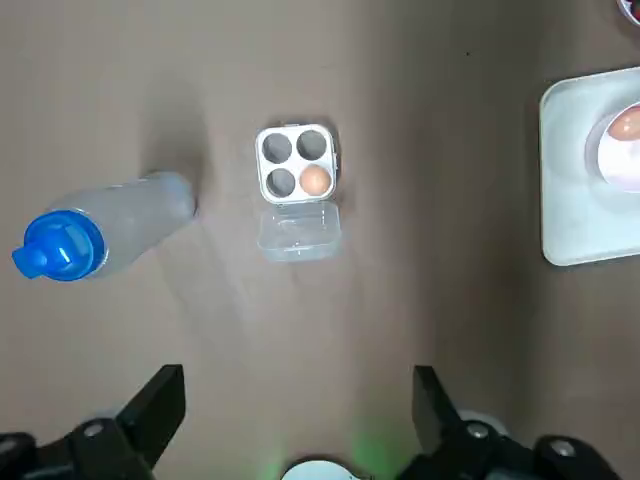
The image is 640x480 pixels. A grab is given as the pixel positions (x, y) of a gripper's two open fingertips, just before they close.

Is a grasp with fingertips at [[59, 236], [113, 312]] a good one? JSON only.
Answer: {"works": false, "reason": "finger_hits_object"}

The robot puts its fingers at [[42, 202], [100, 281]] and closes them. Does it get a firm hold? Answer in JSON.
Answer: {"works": true}

